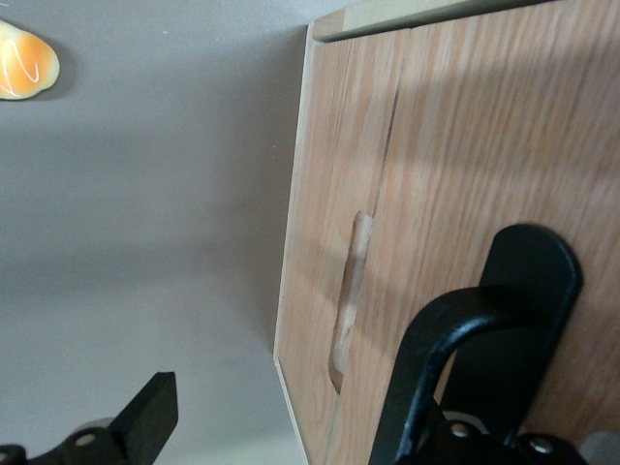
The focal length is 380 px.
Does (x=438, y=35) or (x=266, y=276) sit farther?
(x=266, y=276)

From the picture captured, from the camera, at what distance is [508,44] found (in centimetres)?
11.5

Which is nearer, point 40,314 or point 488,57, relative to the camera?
point 488,57

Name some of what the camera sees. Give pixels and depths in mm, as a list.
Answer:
- top drawer (485,145): 124 mm

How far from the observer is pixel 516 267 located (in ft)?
0.36

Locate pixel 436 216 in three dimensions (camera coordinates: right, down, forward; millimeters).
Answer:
(49, -9, 149)

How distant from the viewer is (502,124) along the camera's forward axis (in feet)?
0.38

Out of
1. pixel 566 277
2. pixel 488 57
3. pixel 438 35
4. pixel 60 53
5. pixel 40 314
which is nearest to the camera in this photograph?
pixel 566 277

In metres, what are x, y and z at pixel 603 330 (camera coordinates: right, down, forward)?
(0.069, 0.022, 0.089)

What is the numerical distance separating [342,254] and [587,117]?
0.16m

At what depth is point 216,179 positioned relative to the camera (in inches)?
12.96

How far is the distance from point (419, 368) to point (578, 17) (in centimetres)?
10.1

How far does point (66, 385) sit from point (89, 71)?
0.953 feet

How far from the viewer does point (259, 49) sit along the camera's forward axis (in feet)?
0.98

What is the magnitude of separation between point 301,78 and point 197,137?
0.331ft

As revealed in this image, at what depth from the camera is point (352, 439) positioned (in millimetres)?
224

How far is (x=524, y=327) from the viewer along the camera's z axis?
107mm

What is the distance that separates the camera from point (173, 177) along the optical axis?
318 mm
